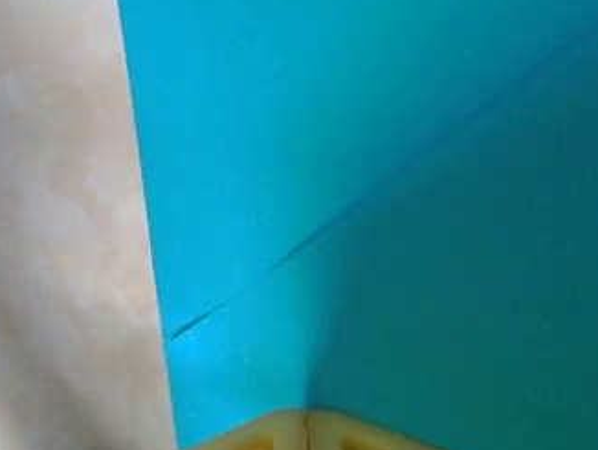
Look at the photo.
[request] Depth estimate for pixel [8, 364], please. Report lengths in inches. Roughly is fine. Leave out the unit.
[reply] 7
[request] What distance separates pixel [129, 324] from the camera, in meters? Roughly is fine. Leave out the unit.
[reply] 0.13
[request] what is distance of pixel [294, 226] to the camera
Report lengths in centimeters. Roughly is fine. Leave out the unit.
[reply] 8
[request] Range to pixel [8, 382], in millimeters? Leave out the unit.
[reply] 192
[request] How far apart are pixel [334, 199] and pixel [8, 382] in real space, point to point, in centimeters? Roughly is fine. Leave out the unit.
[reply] 15
